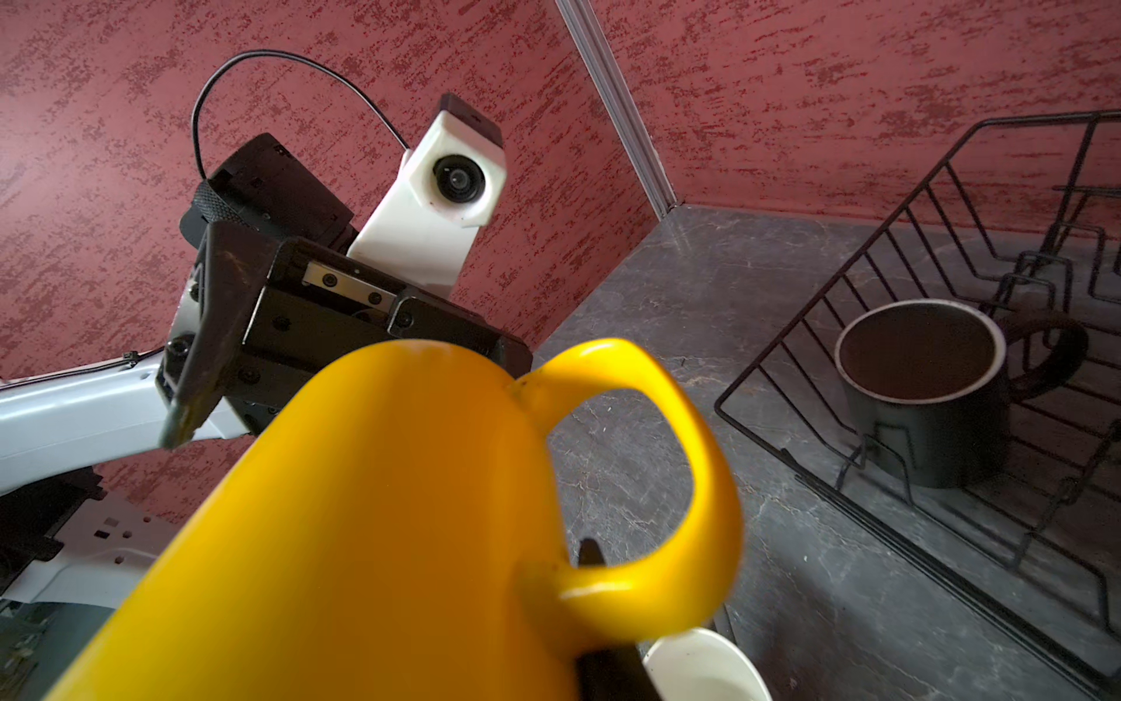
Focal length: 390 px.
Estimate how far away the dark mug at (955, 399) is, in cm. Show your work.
True size ≈ 11.6 cm
Endpoints: (947, 487), (965, 304)
Size in the image = √((965 - 947)² + (487 - 304)²) = 184 px
Depth = focal length · true size / size in the image = 390 · 11.6 / 184 = 24.6 cm
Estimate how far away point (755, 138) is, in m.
0.557
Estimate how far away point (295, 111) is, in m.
0.529
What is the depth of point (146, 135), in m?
0.477
